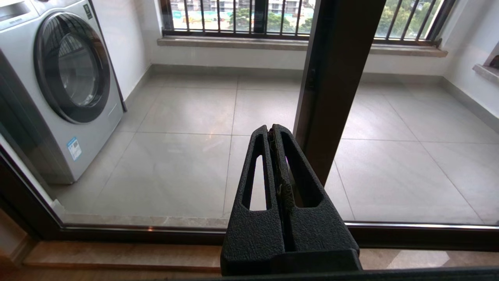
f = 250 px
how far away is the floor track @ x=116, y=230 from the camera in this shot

1.04 m.

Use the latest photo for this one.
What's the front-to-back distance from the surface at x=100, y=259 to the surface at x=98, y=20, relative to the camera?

0.46 m.

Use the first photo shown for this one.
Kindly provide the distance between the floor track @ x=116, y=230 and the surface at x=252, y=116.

1.07 m.

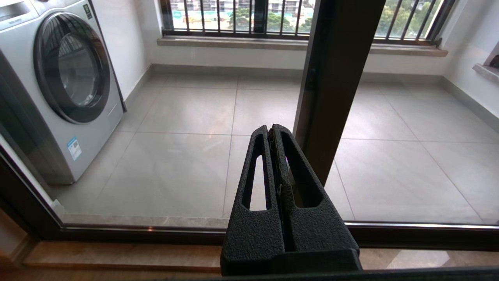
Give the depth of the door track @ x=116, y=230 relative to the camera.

1.04 m.

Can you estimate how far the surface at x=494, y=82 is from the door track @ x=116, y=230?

2.53 m.

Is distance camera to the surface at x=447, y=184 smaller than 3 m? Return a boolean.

True

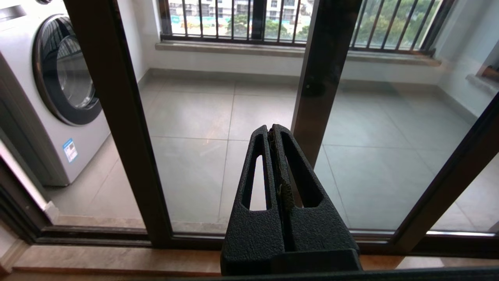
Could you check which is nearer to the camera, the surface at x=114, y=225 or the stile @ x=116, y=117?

The stile @ x=116, y=117.

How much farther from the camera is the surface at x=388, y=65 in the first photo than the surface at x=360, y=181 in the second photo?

0.79 m.

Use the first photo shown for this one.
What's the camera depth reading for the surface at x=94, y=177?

1.30 m.

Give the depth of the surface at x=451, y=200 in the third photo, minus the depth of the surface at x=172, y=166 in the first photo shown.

-0.54 m.

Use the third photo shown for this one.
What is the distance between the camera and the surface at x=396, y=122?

0.66 m.

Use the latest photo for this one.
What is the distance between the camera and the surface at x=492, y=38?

0.52 m.

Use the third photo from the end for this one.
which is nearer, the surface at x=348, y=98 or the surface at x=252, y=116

The surface at x=348, y=98.

